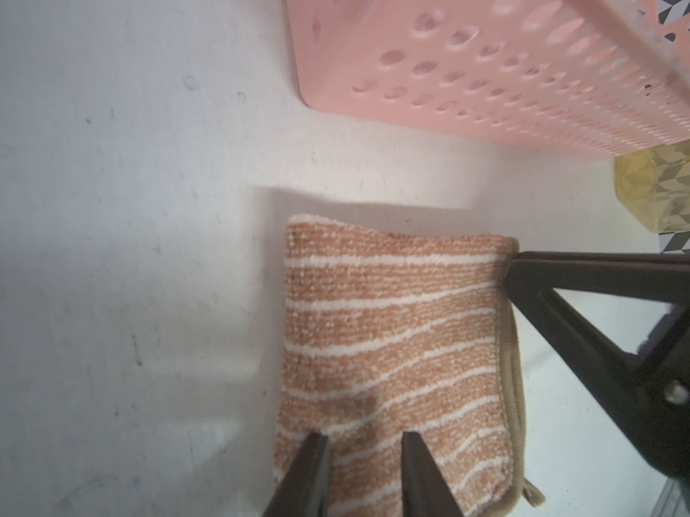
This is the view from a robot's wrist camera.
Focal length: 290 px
dist the surface at 343,497 to the surface at 6,247 = 118 mm.
sensor-to-surface at 343,54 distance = 90 mm.
depth order the surface at 632,202 vs the surface at 135,267 - farther = The surface at 632,202.
the surface at 104,25 camera range = 83 mm.
